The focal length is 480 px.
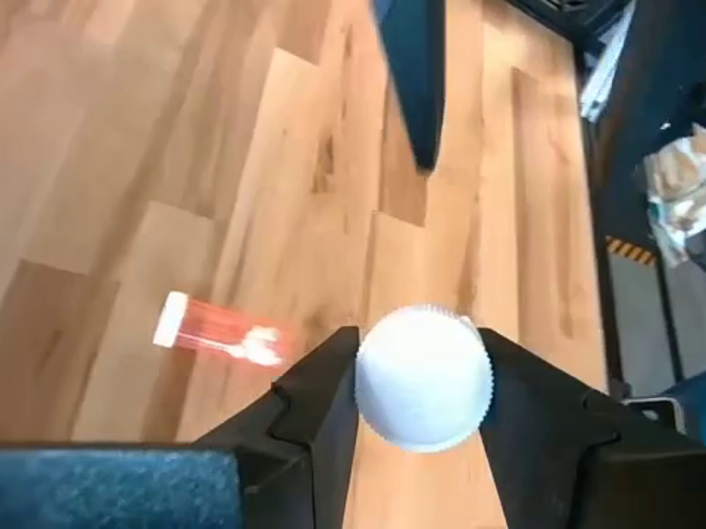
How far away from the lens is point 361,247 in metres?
0.315

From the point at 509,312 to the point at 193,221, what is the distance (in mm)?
232

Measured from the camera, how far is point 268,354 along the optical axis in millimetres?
264

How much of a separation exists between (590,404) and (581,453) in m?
0.011

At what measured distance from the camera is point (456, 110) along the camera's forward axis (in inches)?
15.86

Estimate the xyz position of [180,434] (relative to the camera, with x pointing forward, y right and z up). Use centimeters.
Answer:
(23.4, -8.3, -8.2)

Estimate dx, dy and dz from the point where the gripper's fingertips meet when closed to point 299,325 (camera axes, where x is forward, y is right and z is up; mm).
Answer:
(170, -47, -15)

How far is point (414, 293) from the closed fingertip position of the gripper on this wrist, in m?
0.214

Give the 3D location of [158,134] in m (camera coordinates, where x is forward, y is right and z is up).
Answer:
(0.279, -0.111, 0.074)

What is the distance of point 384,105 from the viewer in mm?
366

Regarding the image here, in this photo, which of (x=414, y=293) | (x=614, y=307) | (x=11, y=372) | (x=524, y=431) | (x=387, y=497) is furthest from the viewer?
(x=614, y=307)

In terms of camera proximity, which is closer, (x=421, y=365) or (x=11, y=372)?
(x=421, y=365)

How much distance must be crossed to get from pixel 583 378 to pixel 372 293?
0.634 ft

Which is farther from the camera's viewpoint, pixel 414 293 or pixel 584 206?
pixel 584 206

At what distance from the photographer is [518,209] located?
15.62 inches

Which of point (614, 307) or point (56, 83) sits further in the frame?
point (614, 307)

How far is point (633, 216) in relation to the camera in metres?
2.024

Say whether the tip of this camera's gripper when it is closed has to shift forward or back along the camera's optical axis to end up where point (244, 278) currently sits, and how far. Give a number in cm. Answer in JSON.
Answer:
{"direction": "forward", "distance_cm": 16.5}

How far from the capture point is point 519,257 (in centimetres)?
37.9

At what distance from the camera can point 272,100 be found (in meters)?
0.322

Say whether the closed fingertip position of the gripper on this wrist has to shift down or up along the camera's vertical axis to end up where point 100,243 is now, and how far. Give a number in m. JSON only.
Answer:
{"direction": "up", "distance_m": 0.031}

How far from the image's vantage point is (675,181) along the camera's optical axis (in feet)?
7.309

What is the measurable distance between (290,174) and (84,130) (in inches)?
4.51

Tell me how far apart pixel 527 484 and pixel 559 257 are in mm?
361

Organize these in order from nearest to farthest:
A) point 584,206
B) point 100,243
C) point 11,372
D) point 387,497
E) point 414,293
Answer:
point 11,372
point 100,243
point 387,497
point 414,293
point 584,206

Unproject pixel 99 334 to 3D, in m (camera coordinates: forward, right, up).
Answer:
(0.233, -0.121, -0.033)

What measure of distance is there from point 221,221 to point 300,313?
7.0 cm
